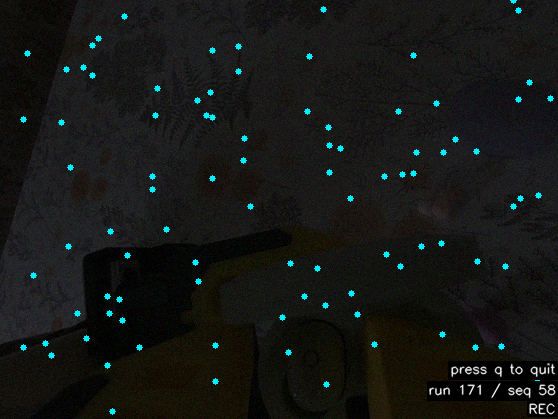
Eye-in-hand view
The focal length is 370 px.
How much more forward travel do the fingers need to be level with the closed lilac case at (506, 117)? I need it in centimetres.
That'd be 12.8 cm.
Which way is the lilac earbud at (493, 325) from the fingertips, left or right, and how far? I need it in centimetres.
From here, 10.3 cm right.
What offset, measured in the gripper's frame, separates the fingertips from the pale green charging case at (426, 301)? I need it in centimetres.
Move 3.1 cm right, 0.7 cm up and 0.3 cm forward.
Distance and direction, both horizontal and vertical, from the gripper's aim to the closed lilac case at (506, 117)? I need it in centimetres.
Just 11.2 cm right and 2.5 cm up.
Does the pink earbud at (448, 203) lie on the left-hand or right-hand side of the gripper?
The pink earbud at (448, 203)? right.
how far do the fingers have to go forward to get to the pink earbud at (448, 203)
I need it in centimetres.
Roughly 12.7 cm ahead of the tips.
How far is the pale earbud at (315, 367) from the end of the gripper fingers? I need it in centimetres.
Something like 0.8 cm.
